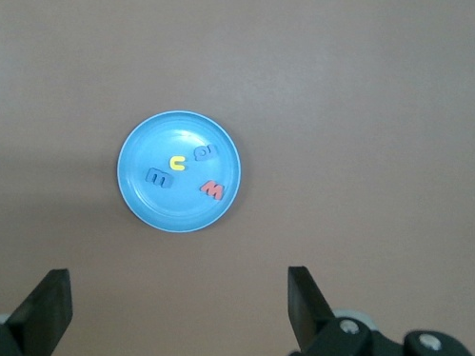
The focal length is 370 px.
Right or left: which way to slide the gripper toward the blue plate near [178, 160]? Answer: left
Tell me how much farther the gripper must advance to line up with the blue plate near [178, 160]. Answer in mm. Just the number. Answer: 444
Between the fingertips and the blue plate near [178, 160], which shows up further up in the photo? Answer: the blue plate near [178, 160]
